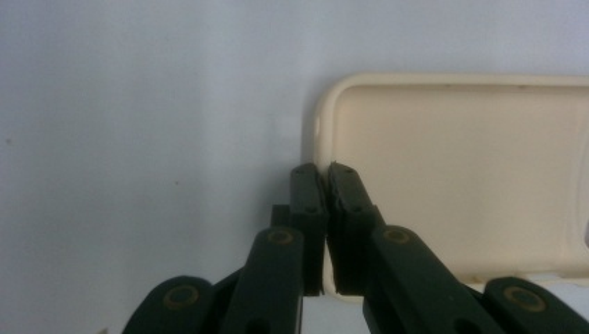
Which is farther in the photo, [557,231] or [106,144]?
[557,231]

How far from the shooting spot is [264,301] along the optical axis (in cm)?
5.1

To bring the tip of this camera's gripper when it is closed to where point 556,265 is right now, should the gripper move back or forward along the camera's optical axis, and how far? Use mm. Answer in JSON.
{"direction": "forward", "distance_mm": 18}

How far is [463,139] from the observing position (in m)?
0.121

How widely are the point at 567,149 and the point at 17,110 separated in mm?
196

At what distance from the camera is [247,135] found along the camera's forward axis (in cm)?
10.7

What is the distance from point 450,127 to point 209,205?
0.314 ft

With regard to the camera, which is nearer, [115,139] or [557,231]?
[115,139]

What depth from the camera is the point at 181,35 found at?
0.320ft

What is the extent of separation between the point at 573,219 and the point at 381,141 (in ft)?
0.327

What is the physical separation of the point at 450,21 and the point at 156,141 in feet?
0.388

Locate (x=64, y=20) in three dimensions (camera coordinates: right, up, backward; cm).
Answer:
(-6.9, 4.4, -9.0)

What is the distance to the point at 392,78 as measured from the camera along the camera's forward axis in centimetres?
10.1

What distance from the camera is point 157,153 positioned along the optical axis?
0.101m

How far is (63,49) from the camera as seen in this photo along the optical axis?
0.300 ft

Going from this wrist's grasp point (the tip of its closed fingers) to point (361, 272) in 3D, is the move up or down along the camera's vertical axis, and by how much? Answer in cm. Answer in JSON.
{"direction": "down", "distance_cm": 1.8}

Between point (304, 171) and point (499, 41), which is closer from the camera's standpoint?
point (304, 171)

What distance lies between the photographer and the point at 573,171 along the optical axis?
12.3 cm

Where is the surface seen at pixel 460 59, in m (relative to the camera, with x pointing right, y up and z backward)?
(0.067, 0.043, -0.119)

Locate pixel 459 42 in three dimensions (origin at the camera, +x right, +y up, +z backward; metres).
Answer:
(0.065, 0.049, -0.118)

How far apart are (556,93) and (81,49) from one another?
17.5cm

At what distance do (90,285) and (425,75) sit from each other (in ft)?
0.457

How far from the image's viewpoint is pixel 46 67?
0.091 m

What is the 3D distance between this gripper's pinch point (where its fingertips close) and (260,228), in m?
0.026

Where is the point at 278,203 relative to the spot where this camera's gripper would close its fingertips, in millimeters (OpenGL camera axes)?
(-15, -5, 0)
